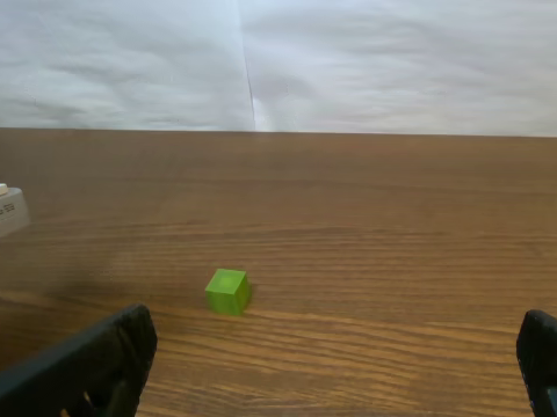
Width-wise, the small green cube comes in at 3.6 cm.
Relative to the camera, the small green cube sits at a depth of 31.5 cm.
